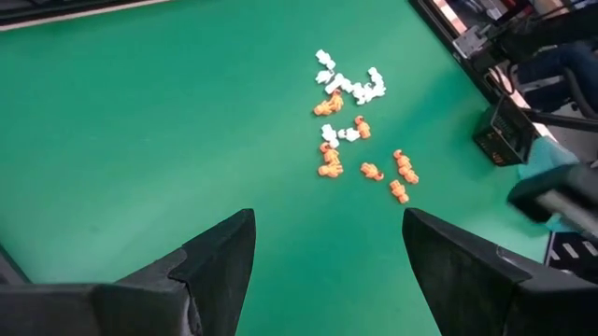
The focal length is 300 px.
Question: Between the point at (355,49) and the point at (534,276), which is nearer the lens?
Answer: The point at (534,276).

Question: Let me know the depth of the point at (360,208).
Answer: Approximately 413 millimeters.

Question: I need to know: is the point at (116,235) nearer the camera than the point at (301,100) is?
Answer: Yes.

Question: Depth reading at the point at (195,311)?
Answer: Approximately 61 millimeters.

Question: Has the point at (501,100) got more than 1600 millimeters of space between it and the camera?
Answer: No.

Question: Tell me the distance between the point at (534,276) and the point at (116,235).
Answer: Approximately 299 millimeters.

